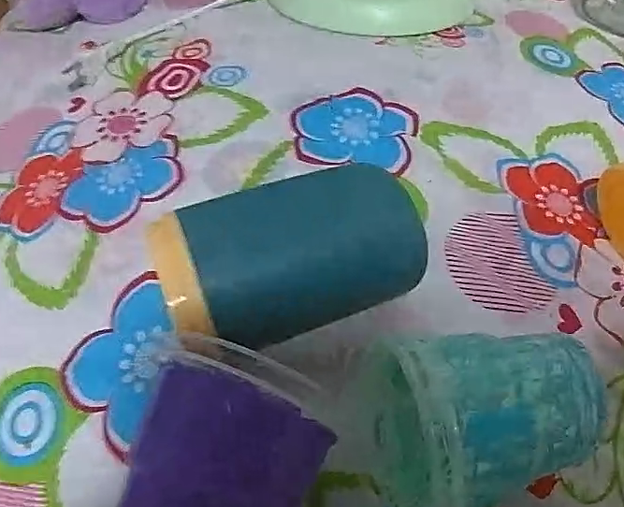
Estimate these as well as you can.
- At what distance from the camera does point x=508, y=104 appear? (in m)
- Around 0.364 m.
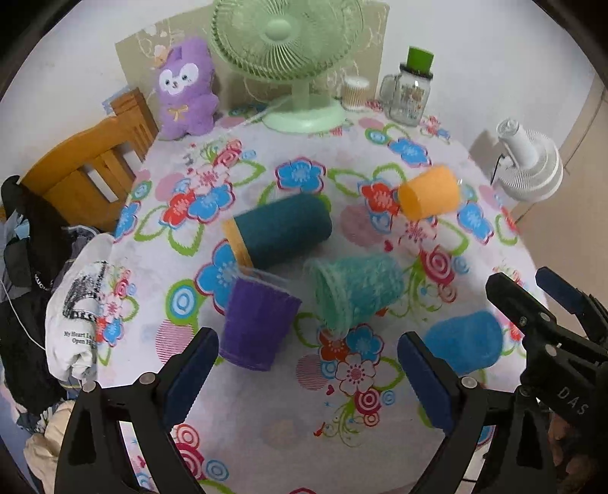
- At what distance from the camera does point x=125, y=262 appear? (in m)
- Around 0.271 m.
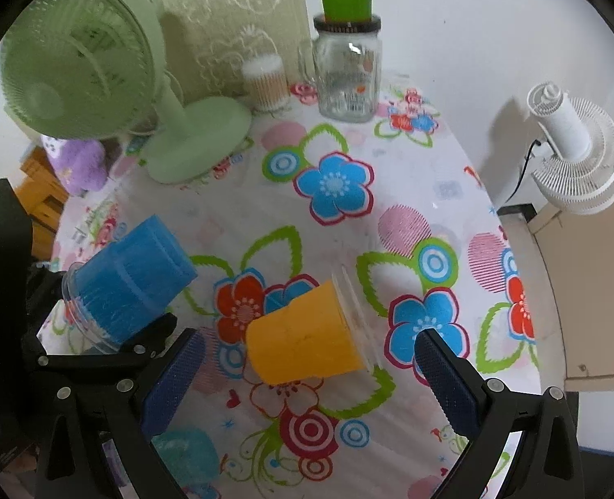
- At what distance from the camera does point x=284, y=358 appear? (in m)
- Around 0.152 m.
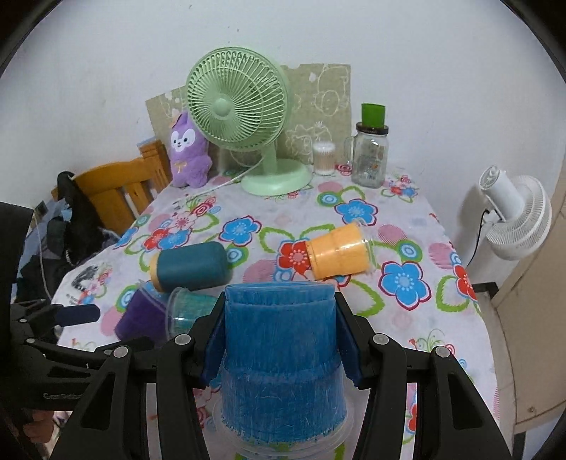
- At what distance from the camera does point x=335, y=382 appear? (in m)
- Around 0.082 m.
